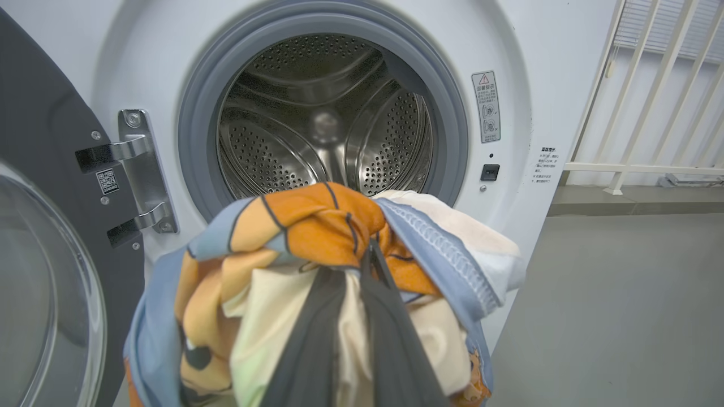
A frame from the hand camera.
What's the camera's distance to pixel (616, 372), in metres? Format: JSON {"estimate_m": 0.577}
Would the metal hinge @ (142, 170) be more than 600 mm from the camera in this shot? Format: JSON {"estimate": false}
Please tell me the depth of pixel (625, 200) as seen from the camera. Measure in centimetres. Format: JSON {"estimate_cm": 127.8}
